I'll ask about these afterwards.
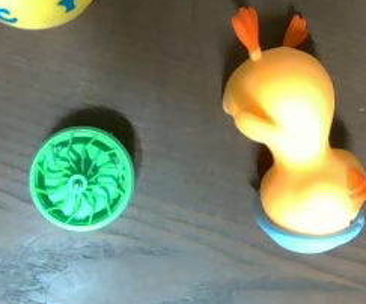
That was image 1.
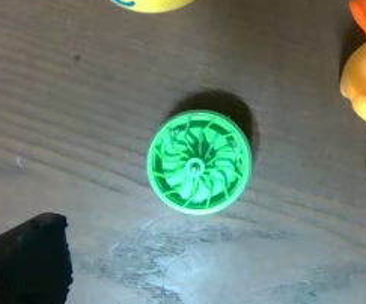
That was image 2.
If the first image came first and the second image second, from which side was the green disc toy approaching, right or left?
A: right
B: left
B

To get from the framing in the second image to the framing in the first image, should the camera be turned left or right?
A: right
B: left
A

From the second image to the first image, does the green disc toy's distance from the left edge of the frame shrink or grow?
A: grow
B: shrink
B

